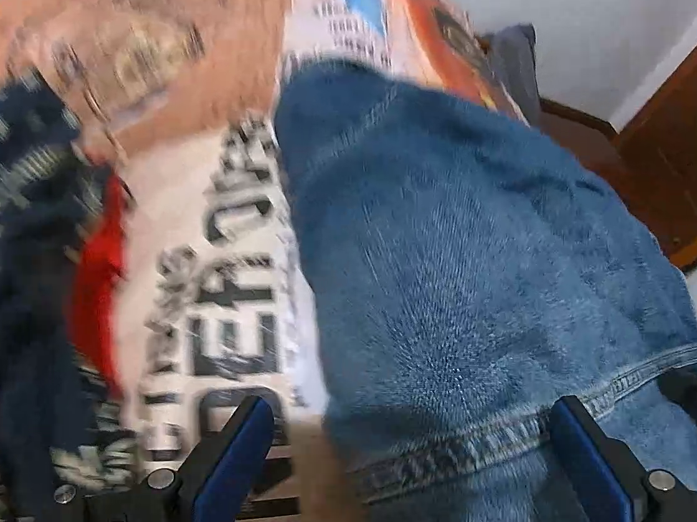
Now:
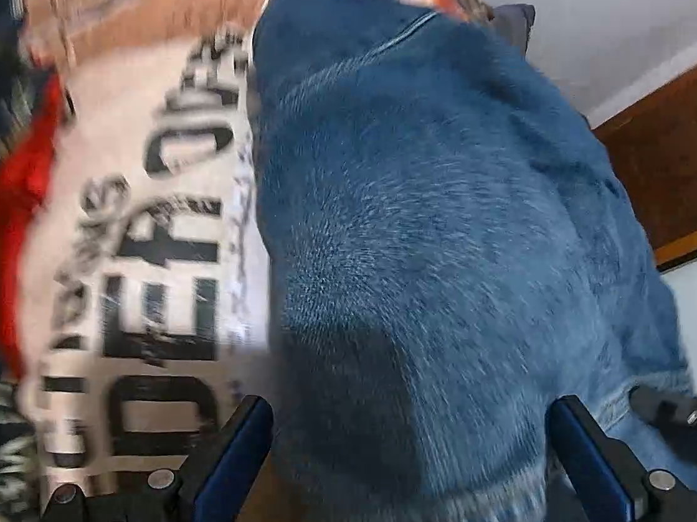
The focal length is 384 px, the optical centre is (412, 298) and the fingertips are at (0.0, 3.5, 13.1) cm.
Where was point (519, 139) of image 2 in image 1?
[487, 169]
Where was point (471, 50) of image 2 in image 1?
[436, 109]
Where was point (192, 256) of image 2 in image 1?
[254, 298]
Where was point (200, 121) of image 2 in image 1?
[244, 196]
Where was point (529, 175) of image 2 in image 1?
[492, 197]
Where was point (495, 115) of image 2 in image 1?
[463, 155]
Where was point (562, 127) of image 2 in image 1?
[522, 150]
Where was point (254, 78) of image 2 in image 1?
[280, 156]
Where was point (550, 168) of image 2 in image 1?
[518, 185]
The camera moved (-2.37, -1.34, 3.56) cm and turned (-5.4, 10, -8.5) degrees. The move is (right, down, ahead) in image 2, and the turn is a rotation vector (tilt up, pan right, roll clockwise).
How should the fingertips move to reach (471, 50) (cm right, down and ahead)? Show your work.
In image 1: (436, 109)
Lens distortion: large, but it has little effect on this depth
With the camera's turn undone = (436, 109) rotated by (5.4, -10, 8.5) degrees = (400, 63)
Disparity in x = 400 - 471 = -71 px
Pixels from centre = 400 - 412 = -12 px
Depth = (focal length * move right - pixels from centre * move ahead) / disparity = (384 * (-2.37) - (-12) * 3.56) / (-71) = (-910.08 - (-42.72)) / (-71) = -867.36 / (-71) = 12.2 cm
Right of the camera ≈ 2.2 cm
Down from the camera ≈ -9.4 cm
Offset = (right, down, depth) - fingertips = (2.2, -9.4, 12.2) - (0.0, 3.5, 13.1) = (2.2, -12.9, -0.9) cm
If I closed now, would that point be between the fingertips? no
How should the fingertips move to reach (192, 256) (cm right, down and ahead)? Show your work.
In image 1: (254, 298)
Lens distortion: too large to triangulate
Depth by eye ≈ 11.4 cm
Right of the camera ≈ -7.4 cm
Down from the camera ≈ -1.4 cm
Offset = (right, down, depth) - fingertips = (-7.4, -1.4, 11.4) - (0.0, 3.5, 13.1) = (-7.4, -4.9, -1.7) cm
If I closed now, would that point be between the fingertips? no
